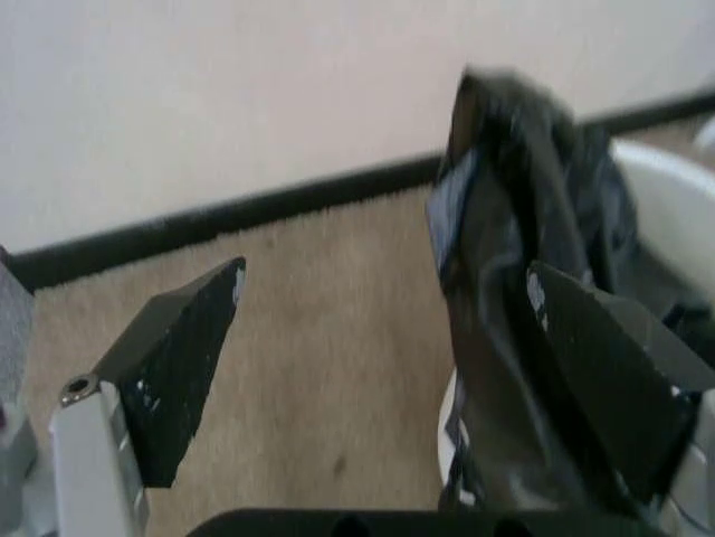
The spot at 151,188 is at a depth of 0.491 meters.
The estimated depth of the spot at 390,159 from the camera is 0.603 meters.
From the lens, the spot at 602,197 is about 0.271 meters away.
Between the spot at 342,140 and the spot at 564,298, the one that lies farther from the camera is the spot at 342,140.
